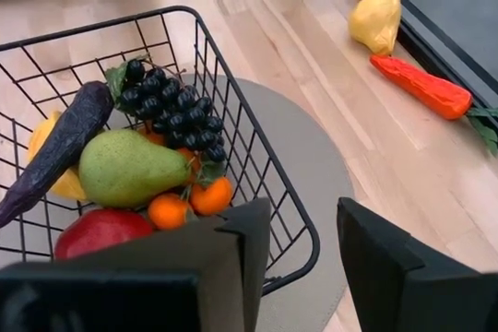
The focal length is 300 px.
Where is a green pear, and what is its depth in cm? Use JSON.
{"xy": [127, 168], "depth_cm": 26.4}
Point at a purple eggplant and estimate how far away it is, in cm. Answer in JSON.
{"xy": [53, 148], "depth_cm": 25.5}
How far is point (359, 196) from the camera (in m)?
0.354
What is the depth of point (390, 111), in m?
0.418
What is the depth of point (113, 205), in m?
0.275
